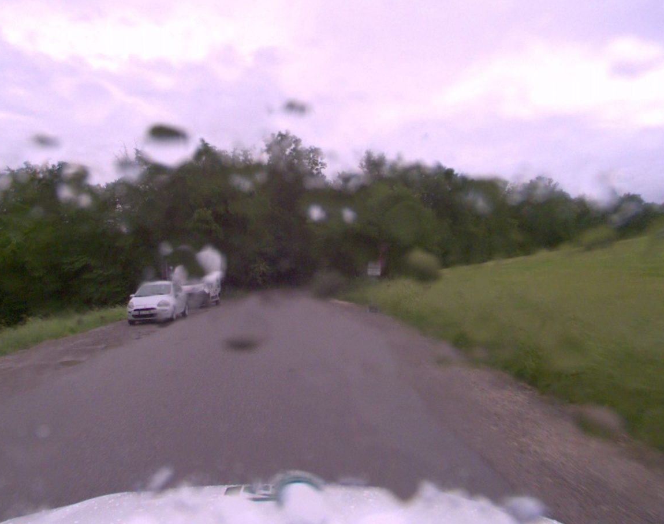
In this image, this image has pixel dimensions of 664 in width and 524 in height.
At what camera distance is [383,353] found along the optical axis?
1084cm

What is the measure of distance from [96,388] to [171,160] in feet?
141

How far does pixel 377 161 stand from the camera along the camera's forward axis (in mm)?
68649

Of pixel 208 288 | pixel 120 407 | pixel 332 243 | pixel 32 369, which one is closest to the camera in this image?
pixel 120 407

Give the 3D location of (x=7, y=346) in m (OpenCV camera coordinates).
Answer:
(-7.93, 2.04, 12.70)

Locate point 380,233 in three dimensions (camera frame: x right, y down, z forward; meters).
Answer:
(3.05, -1.95, 39.40)

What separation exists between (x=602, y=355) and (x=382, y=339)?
21.1ft

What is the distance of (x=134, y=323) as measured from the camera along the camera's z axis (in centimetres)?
1903

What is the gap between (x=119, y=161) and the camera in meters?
57.8

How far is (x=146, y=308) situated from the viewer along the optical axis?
18.8 meters

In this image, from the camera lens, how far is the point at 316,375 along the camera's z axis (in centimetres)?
807

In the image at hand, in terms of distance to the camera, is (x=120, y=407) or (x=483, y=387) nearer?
(x=120, y=407)

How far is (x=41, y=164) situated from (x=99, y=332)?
4749 cm

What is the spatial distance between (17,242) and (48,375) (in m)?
42.7

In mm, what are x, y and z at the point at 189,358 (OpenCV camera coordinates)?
(-2615, 1710, 9804)

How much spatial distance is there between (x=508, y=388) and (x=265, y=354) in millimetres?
4173

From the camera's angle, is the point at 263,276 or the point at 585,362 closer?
the point at 585,362

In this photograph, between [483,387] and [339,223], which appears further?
[339,223]

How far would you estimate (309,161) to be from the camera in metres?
67.6

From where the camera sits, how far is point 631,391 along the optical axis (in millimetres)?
6610

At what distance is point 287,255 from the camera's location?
66.0 meters

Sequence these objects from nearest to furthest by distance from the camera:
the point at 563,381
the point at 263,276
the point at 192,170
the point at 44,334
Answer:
the point at 563,381
the point at 44,334
the point at 192,170
the point at 263,276

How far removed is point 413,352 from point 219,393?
5746 millimetres
